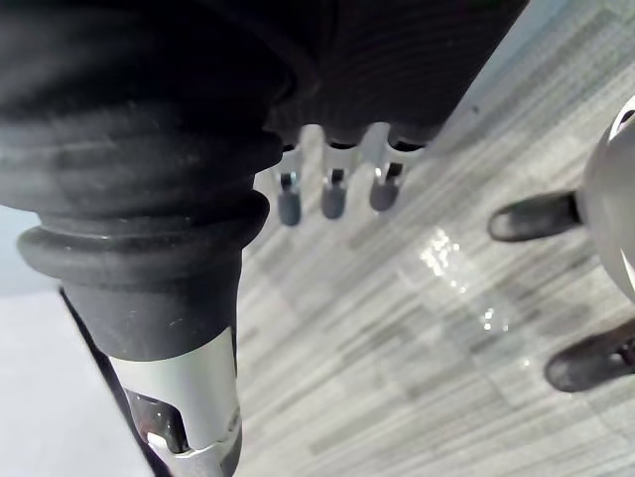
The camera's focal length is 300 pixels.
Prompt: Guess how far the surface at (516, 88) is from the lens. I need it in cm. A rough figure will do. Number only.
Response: 49

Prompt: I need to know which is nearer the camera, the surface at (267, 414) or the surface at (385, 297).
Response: surface at (385, 297)

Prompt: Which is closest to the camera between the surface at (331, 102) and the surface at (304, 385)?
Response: surface at (331, 102)

